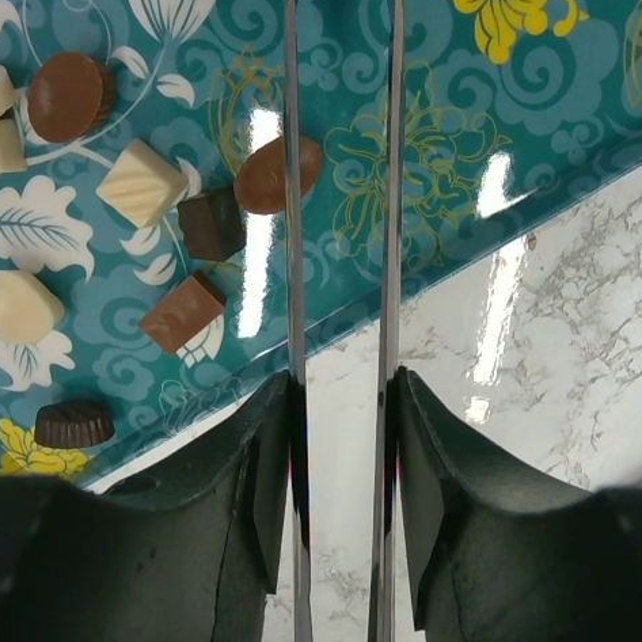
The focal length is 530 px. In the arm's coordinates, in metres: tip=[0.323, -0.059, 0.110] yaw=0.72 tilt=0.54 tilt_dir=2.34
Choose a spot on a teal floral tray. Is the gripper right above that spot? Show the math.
Teal floral tray: pixel (544, 92)
Going straight down, the gripper lands at: (351, 288)
Error right in the picture ≈ 0.076 m
Error up in the picture ≈ 0.080 m
Picture right, in the arm's axes = (cos(yaw), sin(yaw)) = (cos(0.72), sin(0.72)) = (0.752, 0.659)
Picture up, in the arm's axes = (-sin(yaw), cos(yaw)) = (-0.659, 0.752)
Move = error right × picture right + error up × picture up = 0.076 × (0.752, 0.659) + 0.080 × (-0.659, 0.752) = (0.004, 0.110) m
Target = tip + move = (0.323, -0.059) + (0.004, 0.110) = (0.327, 0.051) m
Distance to move = √(0.004² + 0.110²) = 0.110 m
Lined up (within 0.02 m)? 0.110 ≥ 0.02, so no
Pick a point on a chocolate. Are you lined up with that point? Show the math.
Chocolate: pixel (71, 95)
Going straight down, the gripper lands at: (351, 288)
Error right in the picture ≈ -0.102 m
Error up in the picture ≈ 0.080 m
Picture right, in the arm's axes = (cos(yaw), sin(yaw)) = (cos(0.72), sin(0.72)) = (0.752, 0.659)
Picture up, in the arm's axes = (-sin(yaw), cos(yaw)) = (-0.659, 0.752)
Move = error right × picture right + error up × picture up = -0.102 × (0.752, 0.659) + 0.080 × (-0.659, 0.752) = (-0.129, -0.007) m
Target = tip + move = (0.323, -0.059) + (-0.129, -0.007) = (0.194, -0.066) m
Distance to move = √((-0.129)² + (-0.007)²) = 0.129 m
Lined up (within 0.02 m)? 0.129 ≥ 0.02, so no
